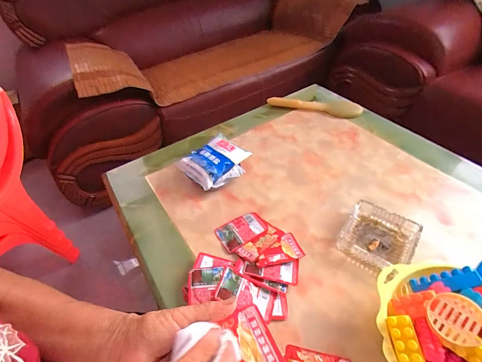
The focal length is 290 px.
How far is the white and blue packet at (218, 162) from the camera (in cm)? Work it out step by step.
Opposite edges: (175, 164), (251, 153)
Physical size ≈ 19.3 cm
Apparent size = √((251 - 175)² + (164 - 153)²) = 77 px
Distance = focal length · physical size / apparent size = 290 · 19.3 / 77 = 72.7 cm
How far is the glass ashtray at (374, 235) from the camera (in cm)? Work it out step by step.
Opposite edges: (344, 224), (413, 254)
Physical size ≈ 14.8 cm
Apparent size = √((413 - 344)² + (254 - 224)²) = 75 px
Distance = focal length · physical size / apparent size = 290 · 14.8 / 75 = 57.2 cm
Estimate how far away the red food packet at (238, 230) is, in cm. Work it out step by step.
Opposite edges: (221, 243), (262, 218)
Physical size ≈ 10.2 cm
Apparent size = √((262 - 221)² + (243 - 218)²) = 48 px
Distance = focal length · physical size / apparent size = 290 · 10.2 / 48 = 61.6 cm
